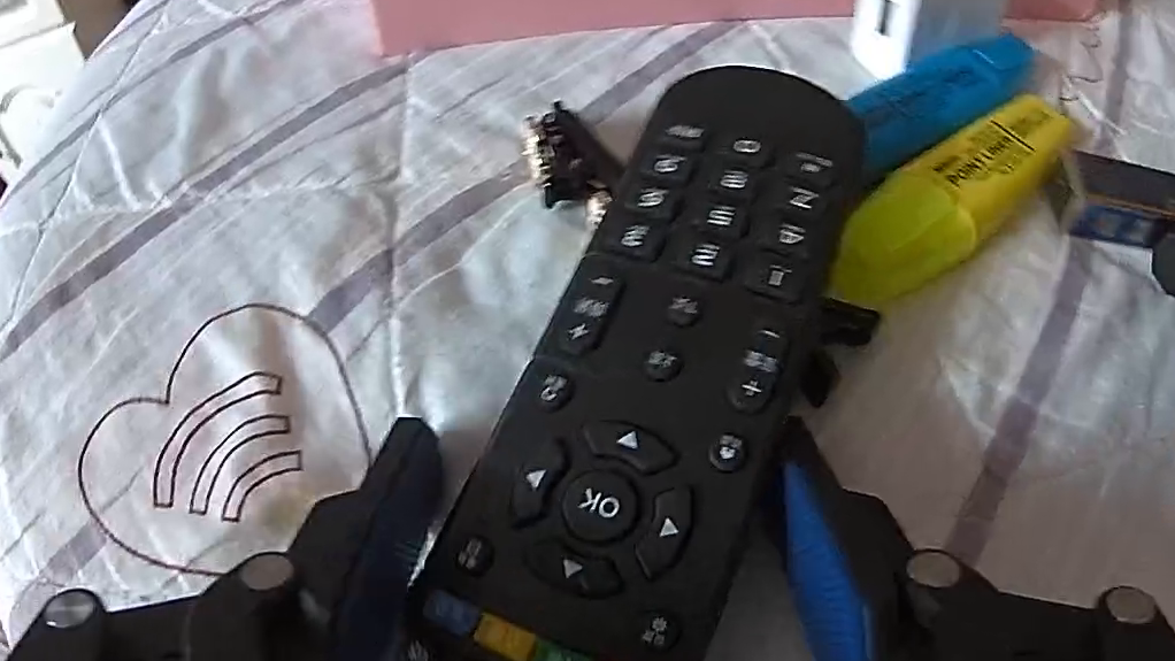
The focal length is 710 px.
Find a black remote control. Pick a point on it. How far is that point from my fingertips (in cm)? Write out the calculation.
Where the fingertips would meet: at (591, 435), depth ≈ 13.1 cm
Black remote control: at (567, 596), depth ≈ 8.7 cm
Ahead = object depth - fingertip depth = 8.7 - 13.1 = -4.4 cm
Right of the fingertips ≈ -0.3 cm
Down from the fingertips ≈ 1.2 cm
Distance = √(ahead² + right² + down²) = √((-4.4)² + (-0.3)² + 1.2²) = 4.6 cm
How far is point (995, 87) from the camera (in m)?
0.176
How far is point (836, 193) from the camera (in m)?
0.125
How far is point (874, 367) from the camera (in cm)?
12.9
